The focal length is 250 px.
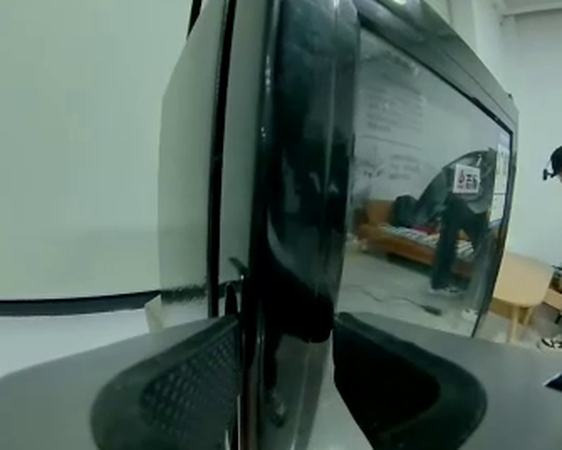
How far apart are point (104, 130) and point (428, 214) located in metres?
0.773

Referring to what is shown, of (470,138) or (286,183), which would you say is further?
(470,138)

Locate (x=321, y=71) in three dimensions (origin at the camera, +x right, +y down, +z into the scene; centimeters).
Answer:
(1.4, -5.3, 7.8)

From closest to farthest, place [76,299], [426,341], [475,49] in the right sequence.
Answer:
[426,341]
[76,299]
[475,49]

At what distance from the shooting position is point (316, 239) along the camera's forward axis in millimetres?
89

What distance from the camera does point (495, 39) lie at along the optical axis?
1466 millimetres

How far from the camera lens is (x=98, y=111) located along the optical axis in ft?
1.844

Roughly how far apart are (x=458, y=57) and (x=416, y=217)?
0.344ft

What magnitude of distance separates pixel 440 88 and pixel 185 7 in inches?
33.28

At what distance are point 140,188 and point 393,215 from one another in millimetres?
742

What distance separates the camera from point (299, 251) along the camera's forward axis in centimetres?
8.7

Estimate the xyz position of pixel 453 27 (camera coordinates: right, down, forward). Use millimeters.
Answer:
(1285, -1410, 1305)

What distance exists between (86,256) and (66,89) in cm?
47.3

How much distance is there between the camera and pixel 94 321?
717mm

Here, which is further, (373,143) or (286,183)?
(373,143)

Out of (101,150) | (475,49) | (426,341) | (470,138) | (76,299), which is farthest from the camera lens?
(475,49)

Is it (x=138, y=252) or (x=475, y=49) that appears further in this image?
(x=475, y=49)

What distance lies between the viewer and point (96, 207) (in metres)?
0.629

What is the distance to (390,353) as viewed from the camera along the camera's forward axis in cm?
6.7

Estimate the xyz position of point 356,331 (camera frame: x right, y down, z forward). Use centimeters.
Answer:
(2.5, 3.6, 8.1)

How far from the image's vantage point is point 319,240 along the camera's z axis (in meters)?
0.090

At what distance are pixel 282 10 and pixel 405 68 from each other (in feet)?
0.231

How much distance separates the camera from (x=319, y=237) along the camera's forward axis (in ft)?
0.294
